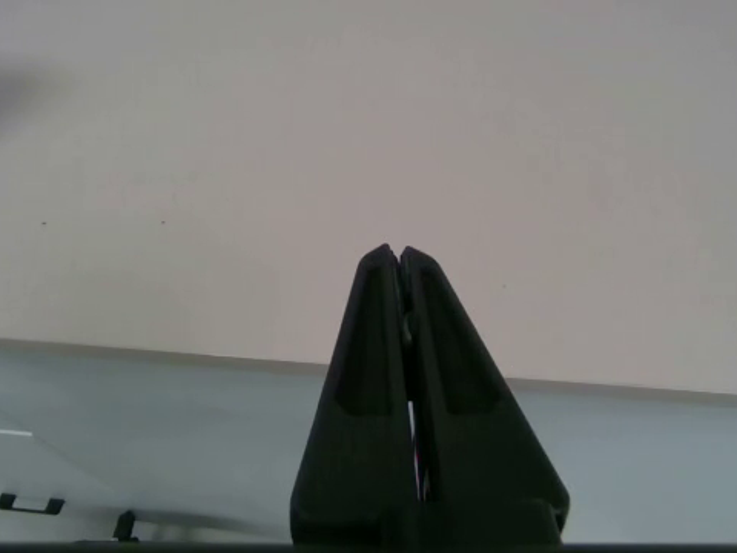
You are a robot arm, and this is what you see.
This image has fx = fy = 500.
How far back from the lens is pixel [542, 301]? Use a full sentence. Looking through the camera, pixel [542, 301] is about 32.5cm away.
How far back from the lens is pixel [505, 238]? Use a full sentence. Looking through the camera, pixel [505, 238] is about 35.8cm away.
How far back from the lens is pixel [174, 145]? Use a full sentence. Looking through the camera, pixel [174, 145] is about 42.7cm away.
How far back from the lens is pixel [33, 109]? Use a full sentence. Looking through the camera, pixel [33, 109] is about 46.5cm away.
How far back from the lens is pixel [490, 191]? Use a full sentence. Looking through the camera, pixel [490, 191] is about 38.8cm away.
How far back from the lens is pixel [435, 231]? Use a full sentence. Looking through the camera, pixel [435, 231] is about 36.3cm away.
